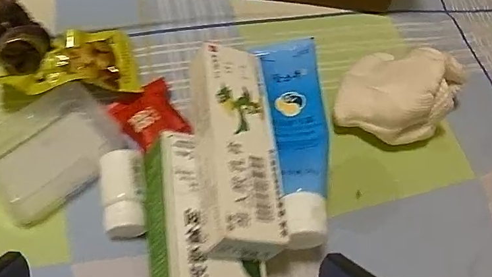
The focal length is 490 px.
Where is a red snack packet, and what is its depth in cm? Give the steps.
Location: (148, 115)
Endpoints: (125, 132), (172, 106)
Size in the image = sqrt((172 - 125)**2 + (132 - 106)**2) = 54 px
Real size ~ 3.5 cm
Depth = focal length * real size / size in the image = 490 * 3.5 / 54 = 31.8 cm
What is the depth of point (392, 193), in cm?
30.7
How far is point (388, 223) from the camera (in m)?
0.295
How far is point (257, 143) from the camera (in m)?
0.260
